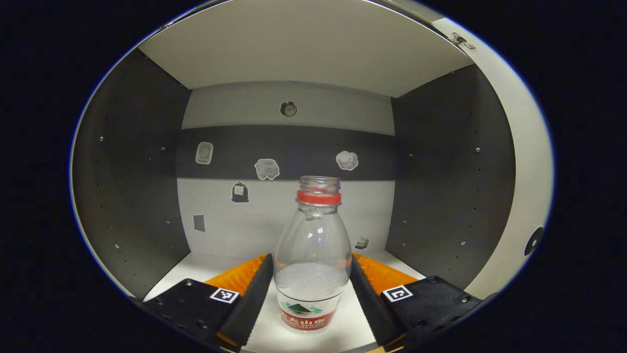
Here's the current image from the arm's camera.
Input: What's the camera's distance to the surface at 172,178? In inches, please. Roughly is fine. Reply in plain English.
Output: The z-distance from the camera to the surface at 172,178 is 9 inches.
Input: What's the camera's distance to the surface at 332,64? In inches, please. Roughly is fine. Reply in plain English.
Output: The z-distance from the camera to the surface at 332,64 is 8 inches.
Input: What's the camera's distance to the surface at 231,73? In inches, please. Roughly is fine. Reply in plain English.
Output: The z-distance from the camera to the surface at 231,73 is 9 inches.
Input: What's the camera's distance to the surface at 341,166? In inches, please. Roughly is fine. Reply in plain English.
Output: The z-distance from the camera to the surface at 341,166 is 12 inches.
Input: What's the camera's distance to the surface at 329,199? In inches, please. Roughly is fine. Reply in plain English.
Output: The z-distance from the camera to the surface at 329,199 is 4 inches.
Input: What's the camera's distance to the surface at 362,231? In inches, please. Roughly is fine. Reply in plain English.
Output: The z-distance from the camera to the surface at 362,231 is 13 inches.
